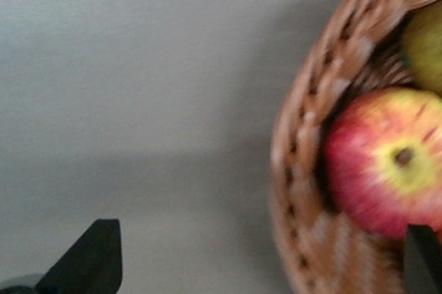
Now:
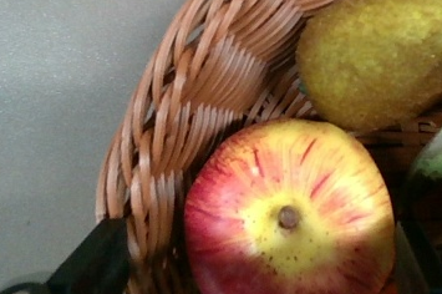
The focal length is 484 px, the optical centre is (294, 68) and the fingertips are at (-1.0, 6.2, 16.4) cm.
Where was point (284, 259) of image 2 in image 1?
[401, 182]
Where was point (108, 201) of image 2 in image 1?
[284, 141]
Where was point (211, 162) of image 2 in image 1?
[348, 117]
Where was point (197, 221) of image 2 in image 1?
[342, 156]
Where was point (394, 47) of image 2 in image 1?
out of view
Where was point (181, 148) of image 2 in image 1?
[325, 106]
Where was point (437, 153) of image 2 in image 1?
out of view
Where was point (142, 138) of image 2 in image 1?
[307, 100]
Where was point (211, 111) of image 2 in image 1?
[341, 81]
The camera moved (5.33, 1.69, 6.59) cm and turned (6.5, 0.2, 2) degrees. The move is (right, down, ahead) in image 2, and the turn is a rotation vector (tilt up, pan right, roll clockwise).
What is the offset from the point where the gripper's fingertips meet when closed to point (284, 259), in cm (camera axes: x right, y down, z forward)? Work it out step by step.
Same point in image 1: (401, 182)
Lens distortion: small
Corrected for the turn = (401, 182) rotated by (-6.5, -0.2, -2) degrees = (408, 238)
Disparity in x = 408 - 284 = 124 px
Pixels from centre = 408 - 294 = 114 px
Depth = (focal length * move right - pixels from centre * move ahead) / disparity = (484 * 5.33 - 114 * 6.59) / 124 = (2579.72 - 751.26) / 124 = 1828.46 / 124 = 14.7 cm
Right of the camera = (x - centre x) * depth / focal length = (284 - 294) * 14.7 / 484 = -0.3 cm
Down from the camera = (y - centre y) * depth / focal length = (259 - 68) * 14.7 / 484 = 5.8 cm
Offset = (right, down, depth) - fingertips = (-0.3, 5.8, 14.7) - (-1.0, 6.2, 16.4) = (0.7, -0.4, -1.7) cm
Would the fingertips close on that exact spot? yes
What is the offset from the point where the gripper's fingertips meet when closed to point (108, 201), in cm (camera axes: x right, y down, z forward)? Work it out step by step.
Same point in image 1: (284, 141)
Lens distortion: small
Corrected for the turn = (284, 141) rotated by (-6.5, -0.2, -2) degrees = (286, 199)
Disparity in x = 286 - 108 = 178 px
Pixels from centre = 286 - 294 = -8 px
Depth = (focal length * move right - pixels from centre * move ahead) / disparity = (484 * 5.33 - (-8) * 6.59) / 178 = (2579.72 - (-52.72)) / 178 = 2632.44 / 178 = 14.8 cm
Right of the camera = (x - centre x) * depth / focal length = (108 - 294) * 14.8 / 484 = -5.7 cm
Down from the camera = (y - centre y) * depth / focal length = (201 - 68) * 14.8 / 484 = 4.1 cm
Offset = (right, down, depth) - fingertips = (-5.7, 4.1, 14.8) - (-1.0, 6.2, 16.4) = (-4.7, -2.1, -1.6) cm
Would the fingertips close on that exact spot? no
